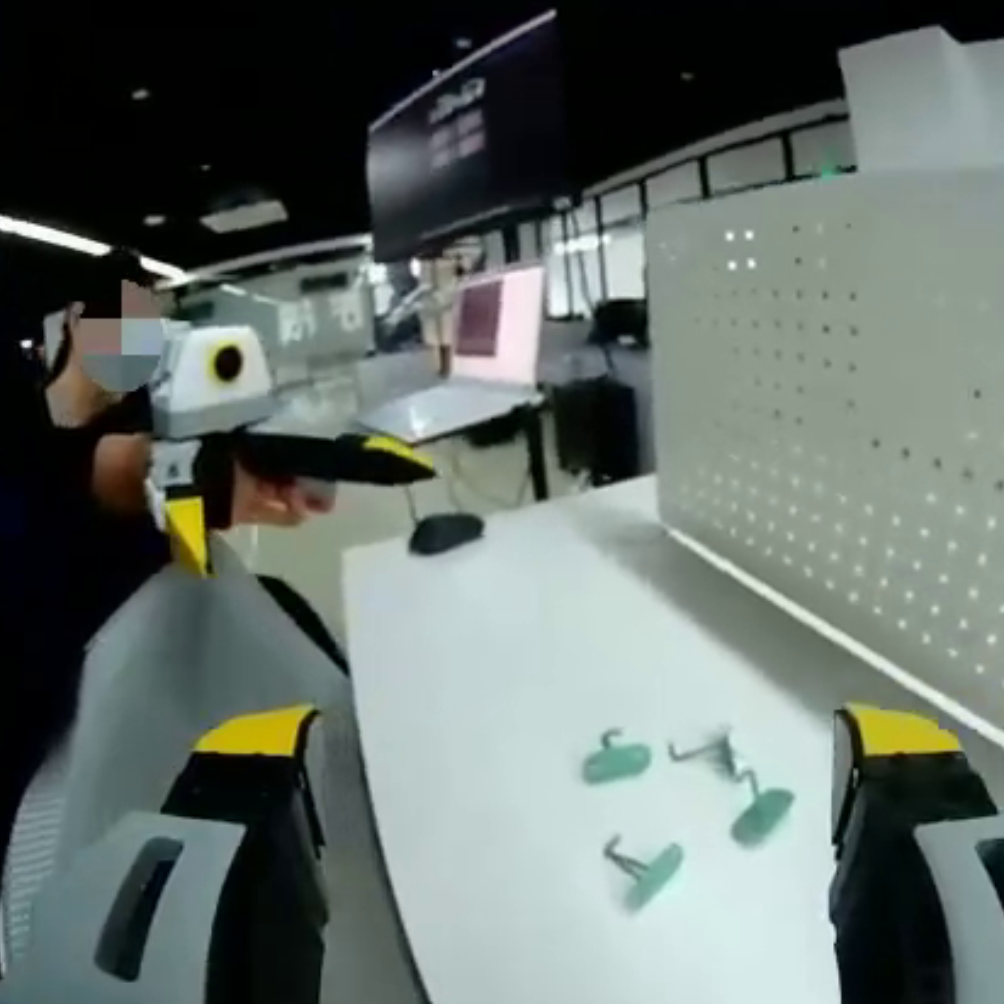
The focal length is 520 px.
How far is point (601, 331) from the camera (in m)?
2.991
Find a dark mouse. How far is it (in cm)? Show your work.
Location: (441, 531)
Edge pixels: (412, 534), (480, 534)
Apparent size = 480 - 412 = 68 px
Physical size: about 8.5 cm
Depth = focal length * physical size / apparent size = 520 * 8.5 / 68 = 65.0 cm
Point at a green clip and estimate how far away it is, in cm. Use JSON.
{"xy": [613, 762], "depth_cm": 28.6}
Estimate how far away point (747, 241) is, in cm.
38.6
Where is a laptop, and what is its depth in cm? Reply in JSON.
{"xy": [497, 317], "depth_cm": 94.8}
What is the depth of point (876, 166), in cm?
208.1
